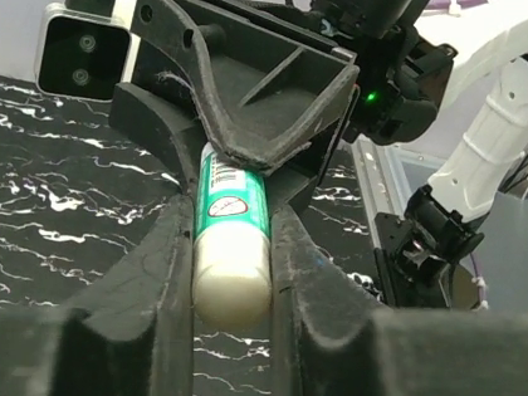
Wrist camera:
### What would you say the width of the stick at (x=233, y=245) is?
1.6 centimeters.

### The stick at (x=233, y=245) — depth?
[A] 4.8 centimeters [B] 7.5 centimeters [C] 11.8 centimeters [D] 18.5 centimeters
[C]

